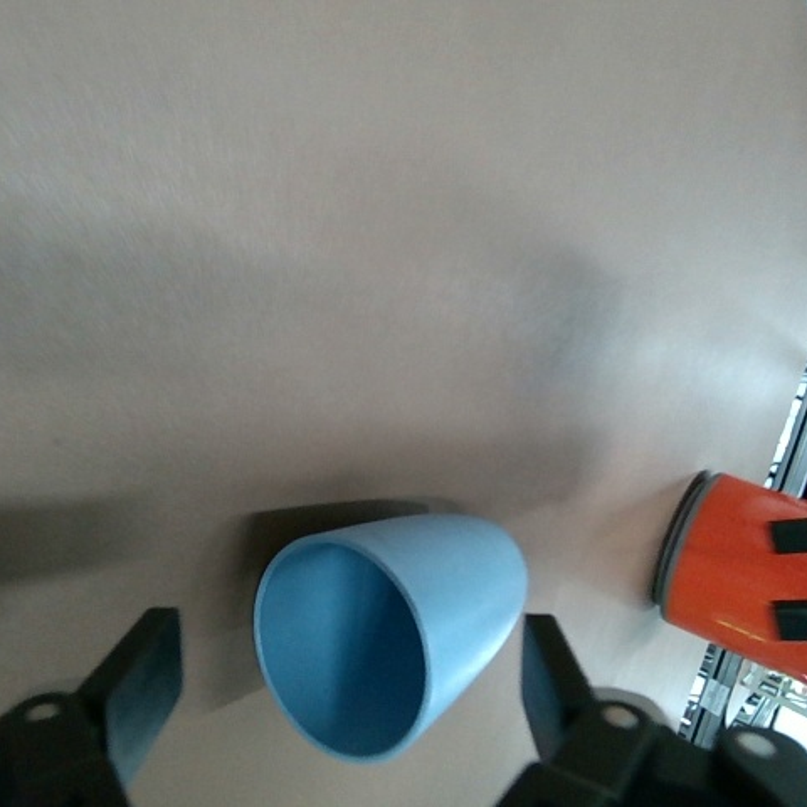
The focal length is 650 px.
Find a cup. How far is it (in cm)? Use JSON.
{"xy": [431, 614], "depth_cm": 19.6}
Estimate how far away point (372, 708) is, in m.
0.235
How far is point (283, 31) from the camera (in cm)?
18.6
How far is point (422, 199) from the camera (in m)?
0.247
